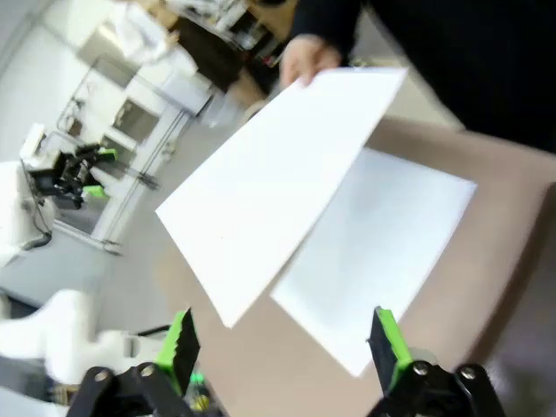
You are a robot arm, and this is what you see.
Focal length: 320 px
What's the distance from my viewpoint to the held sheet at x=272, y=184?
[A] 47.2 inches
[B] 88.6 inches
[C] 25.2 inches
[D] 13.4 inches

[D] 13.4 inches

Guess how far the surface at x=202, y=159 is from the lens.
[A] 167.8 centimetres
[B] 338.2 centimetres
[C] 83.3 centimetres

[B] 338.2 centimetres

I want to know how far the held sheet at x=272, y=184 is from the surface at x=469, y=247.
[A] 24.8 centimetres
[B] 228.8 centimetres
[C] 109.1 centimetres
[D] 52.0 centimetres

[A] 24.8 centimetres

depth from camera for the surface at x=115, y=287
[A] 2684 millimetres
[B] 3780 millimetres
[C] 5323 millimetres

[B] 3780 millimetres

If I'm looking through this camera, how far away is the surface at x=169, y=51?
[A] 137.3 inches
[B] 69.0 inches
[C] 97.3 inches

[B] 69.0 inches

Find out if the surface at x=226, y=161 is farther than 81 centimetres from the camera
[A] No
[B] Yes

[A] No

